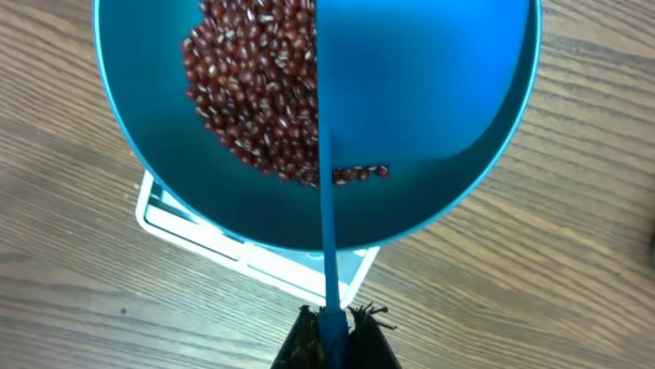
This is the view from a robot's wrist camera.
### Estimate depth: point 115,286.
29.5 centimeters

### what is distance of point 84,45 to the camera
25.9 centimeters

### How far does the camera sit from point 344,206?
20.1 centimeters

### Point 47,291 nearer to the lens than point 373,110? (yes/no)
No

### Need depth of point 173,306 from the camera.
29.4 centimeters

